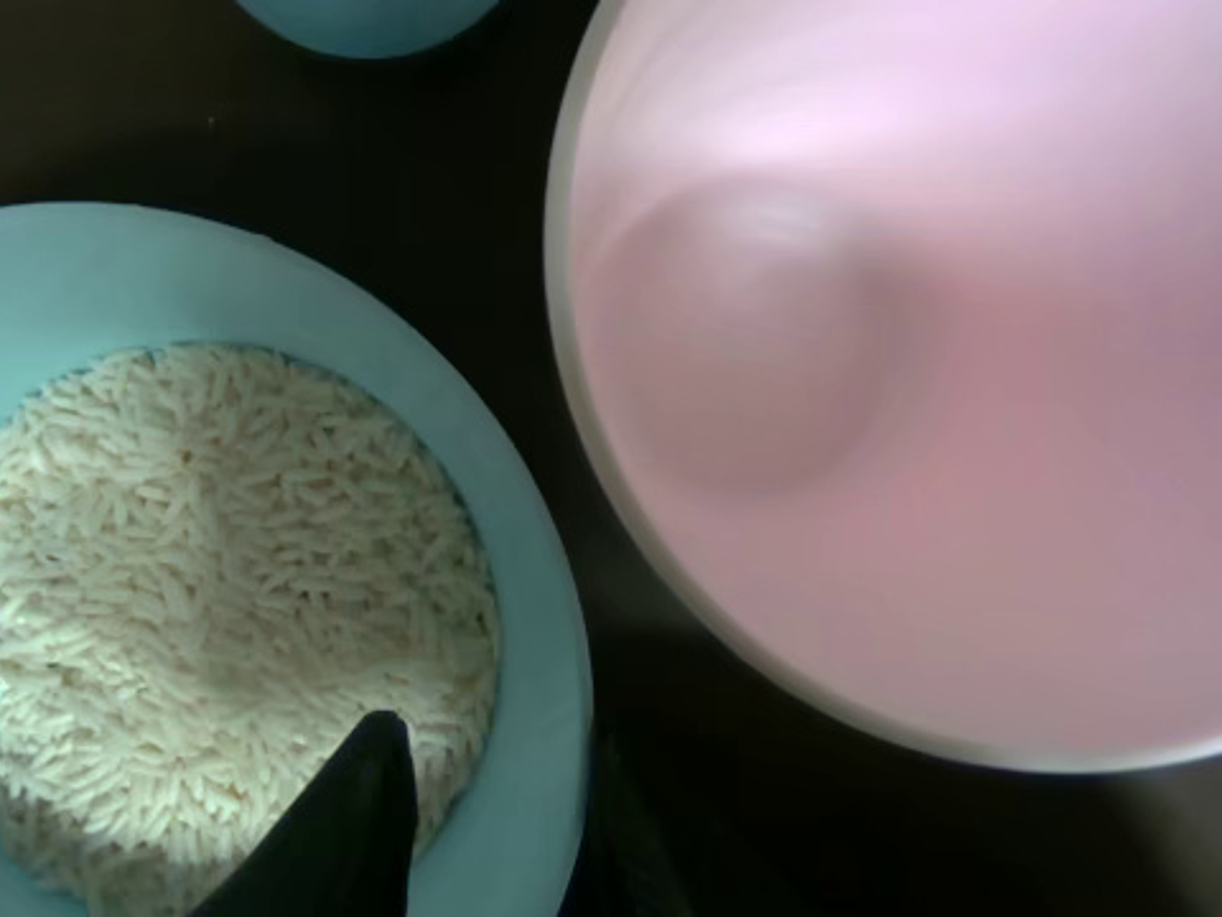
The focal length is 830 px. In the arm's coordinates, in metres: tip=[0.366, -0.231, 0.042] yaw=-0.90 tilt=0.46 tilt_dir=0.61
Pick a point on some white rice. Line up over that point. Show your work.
White rice: at (207, 589)
Spot straight below the gripper: (489, 712)
Offset right in the picture: about -0.040 m
Offset up in the picture: about 0.016 m
Picture right, in the arm's axes = (cos(yaw), sin(yaw)) = (cos(-0.90), sin(-0.90)) = (0.622, -0.783)
Picture up, in the arm's axes = (-sin(yaw), cos(yaw)) = (0.783, 0.622)
Move = offset right * picture right + offset up * picture up = -0.040 * (0.622, -0.783) + 0.016 * (0.783, 0.622) = (-0.012, 0.041) m
Target = tip + move = (0.366, -0.231) + (-0.012, 0.041) = (0.354, -0.190) m
Distance to move = sqrt((-0.012)^2 + 0.041^2) = 0.043 m
Lined up before moving (within 0.02 m)? 0.043 >= 0.02, so no
